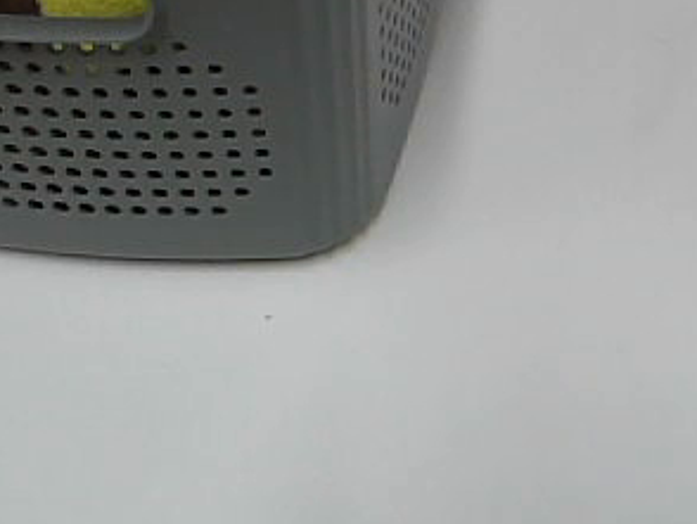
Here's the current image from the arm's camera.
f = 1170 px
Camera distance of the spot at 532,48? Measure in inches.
approximately 19.7 inches
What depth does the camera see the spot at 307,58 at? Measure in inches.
approximately 13.7 inches
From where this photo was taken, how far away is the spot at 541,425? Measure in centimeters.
approximately 38.2 centimeters
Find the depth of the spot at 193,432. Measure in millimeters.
approximately 388 millimeters
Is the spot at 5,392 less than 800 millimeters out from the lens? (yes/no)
yes
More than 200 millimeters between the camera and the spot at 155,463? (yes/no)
yes
